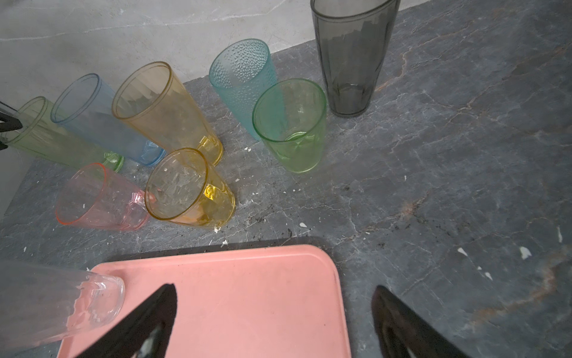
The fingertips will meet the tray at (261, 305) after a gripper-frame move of 1.2 cm left, 13.8 cm down and 8.4 cm forward.
